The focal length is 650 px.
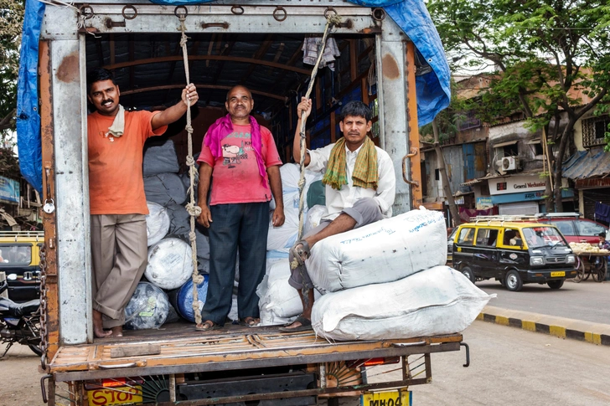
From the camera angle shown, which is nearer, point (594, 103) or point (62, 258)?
point (62, 258)

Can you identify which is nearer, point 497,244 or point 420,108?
point 420,108

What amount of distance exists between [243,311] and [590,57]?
697 inches

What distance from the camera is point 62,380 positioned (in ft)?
9.53

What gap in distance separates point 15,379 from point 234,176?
180 inches

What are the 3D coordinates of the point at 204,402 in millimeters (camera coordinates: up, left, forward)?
(-958, 481, 3139)

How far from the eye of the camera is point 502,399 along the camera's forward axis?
18.0 feet

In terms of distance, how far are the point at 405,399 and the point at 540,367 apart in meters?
4.06

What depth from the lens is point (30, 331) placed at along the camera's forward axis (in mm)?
8320

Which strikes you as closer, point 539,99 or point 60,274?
point 60,274

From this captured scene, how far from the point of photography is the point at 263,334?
3812 mm

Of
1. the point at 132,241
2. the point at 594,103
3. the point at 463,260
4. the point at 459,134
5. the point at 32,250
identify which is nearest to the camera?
the point at 132,241

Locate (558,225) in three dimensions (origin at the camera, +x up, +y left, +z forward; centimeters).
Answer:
(-65, -723, 1864)

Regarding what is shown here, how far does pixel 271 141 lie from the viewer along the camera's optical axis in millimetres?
4742

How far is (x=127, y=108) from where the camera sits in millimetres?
7723

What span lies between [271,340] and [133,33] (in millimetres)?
1908

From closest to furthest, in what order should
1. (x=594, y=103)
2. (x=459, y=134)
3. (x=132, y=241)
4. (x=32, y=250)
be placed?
(x=132, y=241) < (x=32, y=250) < (x=594, y=103) < (x=459, y=134)

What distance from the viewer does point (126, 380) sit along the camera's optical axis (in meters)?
3.17

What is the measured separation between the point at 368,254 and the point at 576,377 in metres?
3.95

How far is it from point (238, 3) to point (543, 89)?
1806cm

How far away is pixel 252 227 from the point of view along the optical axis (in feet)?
14.9

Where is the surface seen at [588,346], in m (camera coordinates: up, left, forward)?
(-1.82, -3.58, 8.24)

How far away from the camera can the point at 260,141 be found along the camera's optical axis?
464 centimetres
